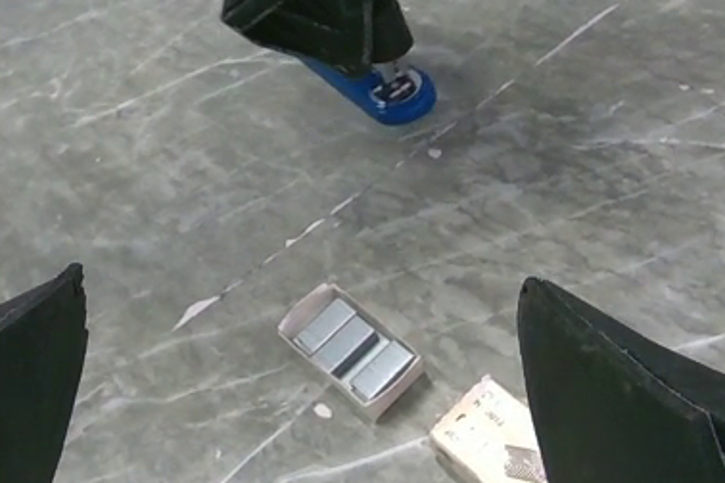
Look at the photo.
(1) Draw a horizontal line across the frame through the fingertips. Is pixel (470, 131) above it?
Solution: yes
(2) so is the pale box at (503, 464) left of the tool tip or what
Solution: no
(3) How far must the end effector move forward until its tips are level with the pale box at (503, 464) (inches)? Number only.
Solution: 0.5
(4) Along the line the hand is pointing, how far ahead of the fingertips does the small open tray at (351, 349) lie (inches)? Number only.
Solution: 2.7
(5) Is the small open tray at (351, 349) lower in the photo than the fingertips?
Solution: yes
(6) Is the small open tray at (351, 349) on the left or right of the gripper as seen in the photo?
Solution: right
